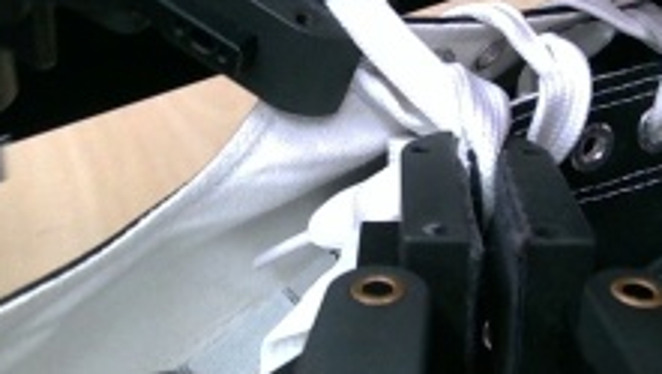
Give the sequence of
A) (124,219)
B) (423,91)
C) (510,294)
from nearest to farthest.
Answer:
(510,294), (423,91), (124,219)

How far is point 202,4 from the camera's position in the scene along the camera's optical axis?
133 mm

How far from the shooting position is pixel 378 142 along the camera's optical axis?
0.129 metres

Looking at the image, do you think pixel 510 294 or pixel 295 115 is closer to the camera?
pixel 510 294

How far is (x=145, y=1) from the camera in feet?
0.437

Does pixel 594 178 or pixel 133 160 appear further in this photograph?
pixel 133 160

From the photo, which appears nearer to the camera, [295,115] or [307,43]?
[307,43]

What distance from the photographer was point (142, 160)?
448mm

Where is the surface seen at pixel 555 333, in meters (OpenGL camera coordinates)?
(0.027, -0.017, -0.076)

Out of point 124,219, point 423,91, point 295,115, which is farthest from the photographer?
point 124,219

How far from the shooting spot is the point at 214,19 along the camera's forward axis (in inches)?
5.17

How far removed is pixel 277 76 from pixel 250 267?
0.148ft

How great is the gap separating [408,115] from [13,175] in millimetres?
403

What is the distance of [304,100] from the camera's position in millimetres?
113

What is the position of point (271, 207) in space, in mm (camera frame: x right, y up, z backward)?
(-12, -4, -140)

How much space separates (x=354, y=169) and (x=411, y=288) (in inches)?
2.69

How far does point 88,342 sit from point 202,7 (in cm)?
7.2

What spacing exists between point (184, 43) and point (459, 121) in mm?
63

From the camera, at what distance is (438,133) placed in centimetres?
10.4

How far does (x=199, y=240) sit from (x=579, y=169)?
0.080 metres

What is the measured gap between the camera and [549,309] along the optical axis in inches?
2.98

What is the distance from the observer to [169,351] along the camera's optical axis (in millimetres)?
146

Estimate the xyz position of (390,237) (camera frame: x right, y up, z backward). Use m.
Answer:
(0.008, -0.007, -0.087)
